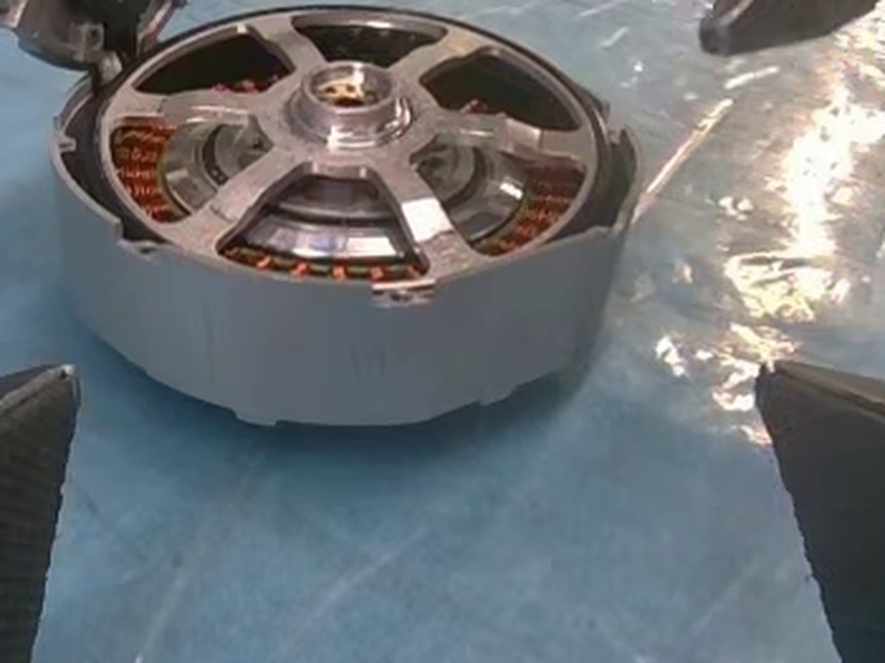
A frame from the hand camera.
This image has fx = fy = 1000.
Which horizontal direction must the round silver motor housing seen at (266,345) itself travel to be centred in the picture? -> right
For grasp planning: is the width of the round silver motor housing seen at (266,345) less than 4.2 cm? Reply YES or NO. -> NO
